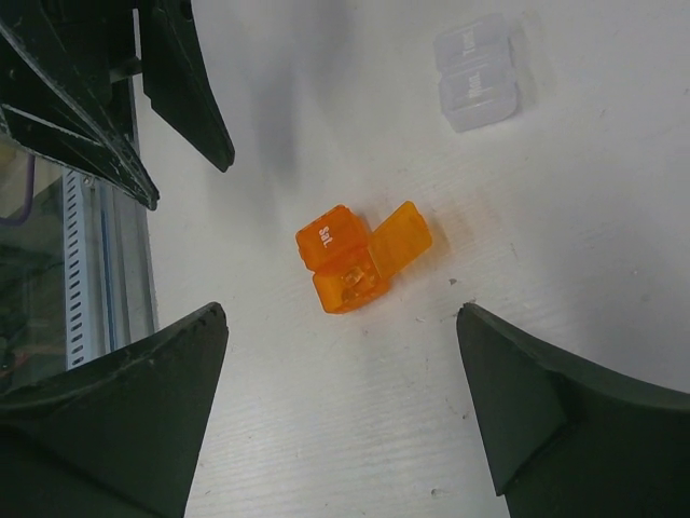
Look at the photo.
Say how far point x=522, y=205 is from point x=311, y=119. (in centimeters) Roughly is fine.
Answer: 16 cm.
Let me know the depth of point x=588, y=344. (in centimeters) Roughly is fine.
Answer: 20 cm.
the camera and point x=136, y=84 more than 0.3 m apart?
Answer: Yes.
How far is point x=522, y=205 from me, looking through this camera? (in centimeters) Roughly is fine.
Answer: 23 cm.
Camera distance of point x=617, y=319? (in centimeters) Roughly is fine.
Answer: 20 cm.
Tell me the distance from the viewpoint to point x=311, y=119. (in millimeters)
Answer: 308 mm.
